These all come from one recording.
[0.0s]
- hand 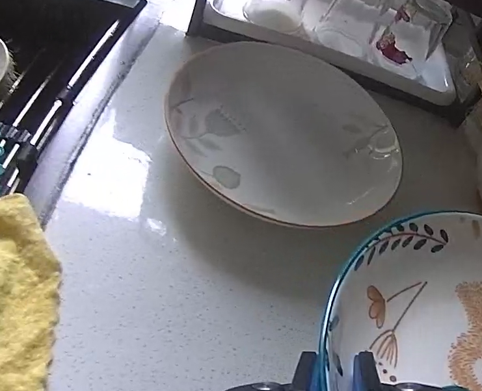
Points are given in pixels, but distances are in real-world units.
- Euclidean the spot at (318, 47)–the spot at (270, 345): 288 millimetres.
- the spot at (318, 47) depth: 447 millimetres.
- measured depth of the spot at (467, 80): 466 millimetres.
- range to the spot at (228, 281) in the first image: 303 millimetres.
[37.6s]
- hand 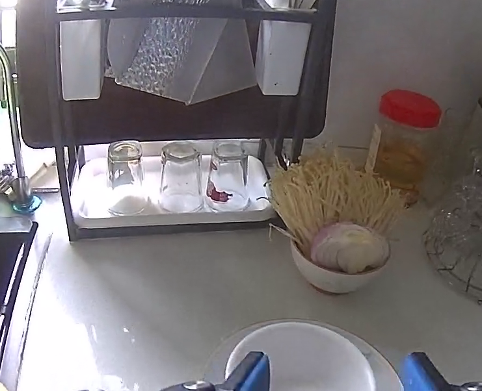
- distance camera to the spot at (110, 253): 601 millimetres.
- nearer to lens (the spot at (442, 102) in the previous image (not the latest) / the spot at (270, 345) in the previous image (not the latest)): The spot at (270, 345) in the previous image (not the latest).
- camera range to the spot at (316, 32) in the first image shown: 488 millimetres.
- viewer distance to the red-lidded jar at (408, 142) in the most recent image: 678 millimetres.
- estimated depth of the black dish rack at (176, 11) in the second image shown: 476 millimetres.
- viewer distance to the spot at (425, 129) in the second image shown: 662 millimetres.
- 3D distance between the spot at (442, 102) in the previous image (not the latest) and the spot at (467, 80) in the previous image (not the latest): 43 millimetres.
